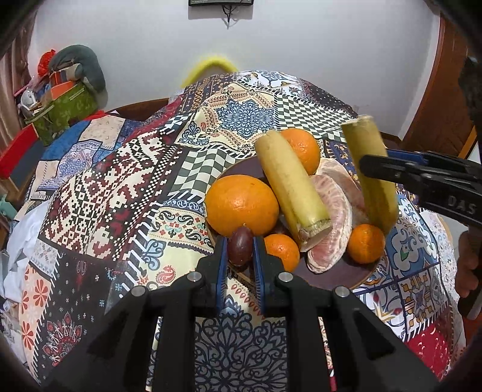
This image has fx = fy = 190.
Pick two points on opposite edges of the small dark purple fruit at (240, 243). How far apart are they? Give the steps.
Actual size ~ 2.8 cm
Opposite edges: (239, 267), (241, 226)
Apparent size = sqrt((241 - 239)**2 + (267 - 226)**2) = 41 px
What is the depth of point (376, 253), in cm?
12.1
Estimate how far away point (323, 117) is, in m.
0.382
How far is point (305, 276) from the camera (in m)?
0.135
